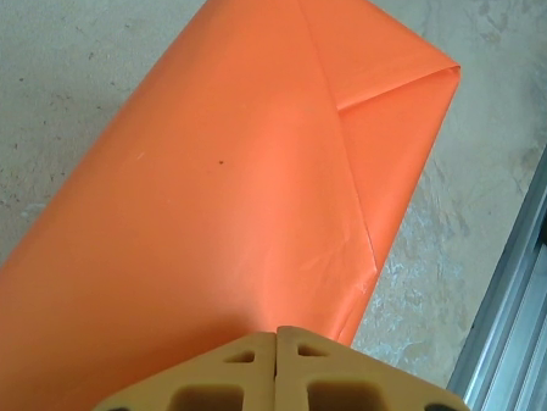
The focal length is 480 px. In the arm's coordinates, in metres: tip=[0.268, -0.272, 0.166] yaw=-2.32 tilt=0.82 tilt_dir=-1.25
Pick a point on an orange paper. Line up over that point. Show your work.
Orange paper: at (233, 209)
Going straight down, the gripper lands at: (127, 315)
Gap right in the image: about -0.010 m (measured in the arm's xy plane; from this camera angle, the point appears right of the landing spot)
Gap up in the image: about 0.027 m
Image right, in the arm's axes = (cos(yaw), sin(yaw)) = (cos(-2.32), sin(-2.32)) = (-0.681, -0.732)
Image up, in the arm's axes = (-sin(yaw), cos(yaw)) = (0.732, -0.681)
Move = gap right * image right + gap up * image up = -0.010 * (-0.681, -0.732) + 0.027 * (0.732, -0.681) = (0.027, -0.011) m
New position = tip + move = (0.268, -0.272) + (0.027, -0.011) = (0.295, -0.283) m
Length of the move = sqrt(0.027^2 + (-0.011)^2) = 0.029 m
Lined up already (within 0.02 m)? 0.029 >= 0.02, so no
